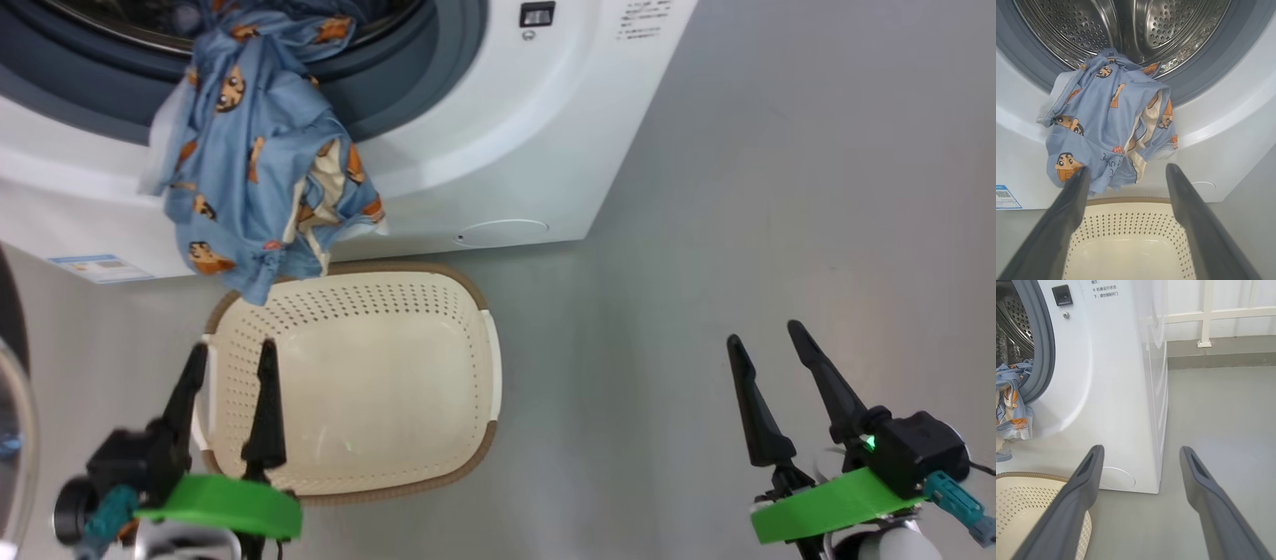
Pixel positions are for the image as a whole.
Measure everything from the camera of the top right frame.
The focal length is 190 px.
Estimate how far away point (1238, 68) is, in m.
0.242
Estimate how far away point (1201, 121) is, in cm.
29.6
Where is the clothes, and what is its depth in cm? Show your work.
Location: (1127, 168)
Edges: (1050, 131), (1172, 107)
Apparent span = √((1172 − 1050)² + (131 − 107)²) = 124 px
True span ≈ 15.5 cm
Depth = focal length × true span ÷ apparent span = 190 × 15.5 ÷ 124 = 23.8 cm
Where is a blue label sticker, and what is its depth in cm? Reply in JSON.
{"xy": [996, 196], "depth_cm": 36.2}
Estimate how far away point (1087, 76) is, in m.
0.252
